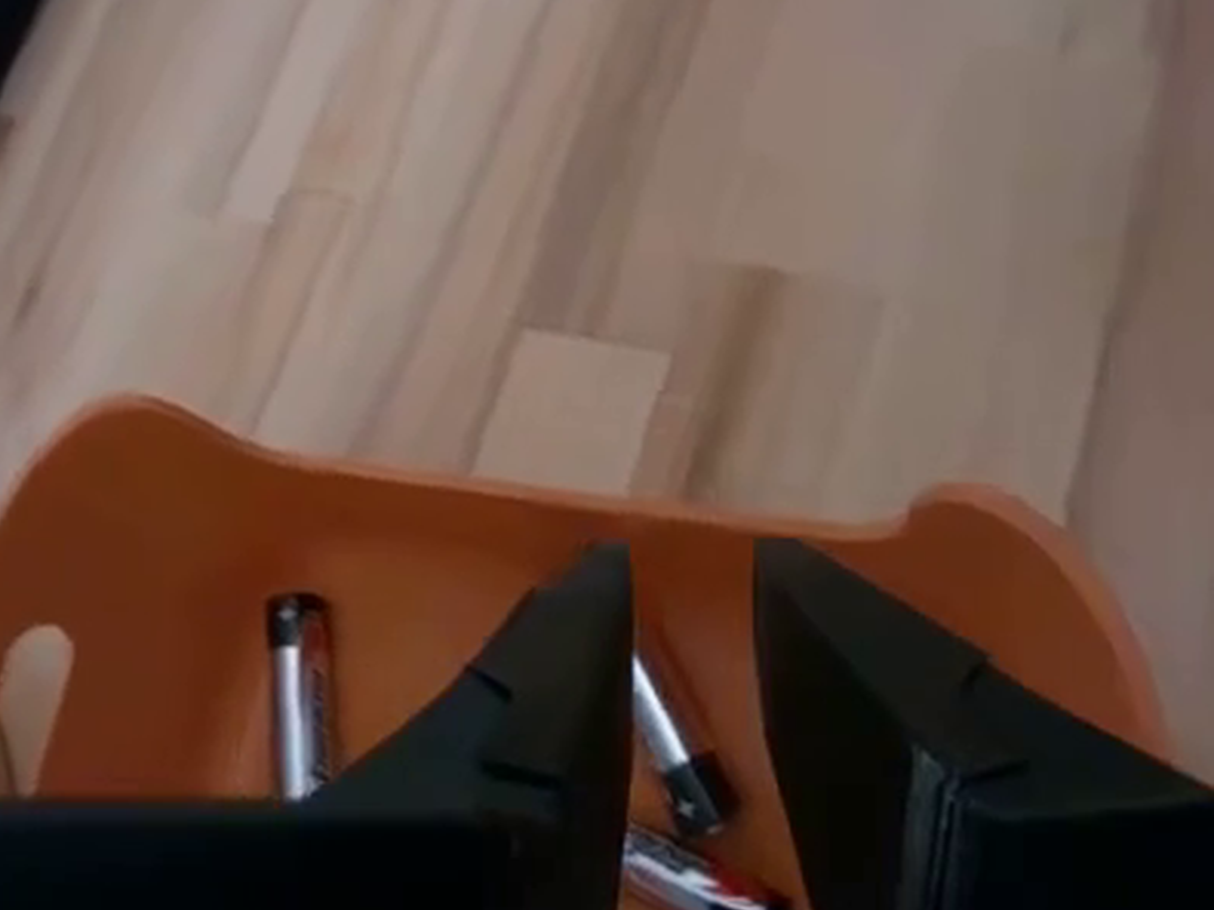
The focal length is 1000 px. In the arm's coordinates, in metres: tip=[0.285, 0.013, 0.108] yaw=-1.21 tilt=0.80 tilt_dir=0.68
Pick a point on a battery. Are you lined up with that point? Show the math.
Battery: pixel (296, 613)
Going straight down, the gripper lands at: (803, 701)
Gap right in the picture ≈ -0.116 m
Gap up in the picture ≈ 0.024 m
Picture right, in the arm's axes = (cos(yaw), sin(yaw)) = (cos(-1.21), sin(-1.21)) = (0.353, -0.936)
Picture up, in the arm's axes = (-sin(yaw), cos(yaw)) = (0.936, 0.353)
Move = gap right × picture right + gap up × picture up = -0.116 × (0.353, -0.936) + 0.024 × (0.936, 0.353) = (-0.018, 0.117) m
New position = tip + move = (0.285, 0.013) + (-0.018, 0.117) = (0.267, 0.130) m
Distance to move = √((-0.018)² + 0.117²) = 0.118 m
Lined up (within 0.02 m)? 0.118 ≥ 0.02, so no
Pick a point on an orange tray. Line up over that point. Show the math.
Orange tray: pixel (167, 524)
Going straight down, the gripper lands at: (803, 701)
Gap right in the picture ≈ -0.127 m
Gap up in the picture ≈ 0.036 m
Picture right, in the arm's axes = (cos(yaw), sin(yaw)) = (cos(-1.21), sin(-1.21)) = (0.353, -0.936)
Picture up, in the arm's axes = (-sin(yaw), cos(yaw)) = (0.936, 0.353)
Move = gap right × picture right + gap up × picture up = -0.127 × (0.353, -0.936) + 0.036 × (0.936, 0.353) = (-0.011, 0.132) m
New position = tip + move = (0.285, 0.013) + (-0.011, 0.132) = (0.274, 0.145) m
Distance to move = √((-0.011)² + 0.132²) = 0.132 m
Lined up before moving (within 0.02 m)? 0.132 ≥ 0.02, so no
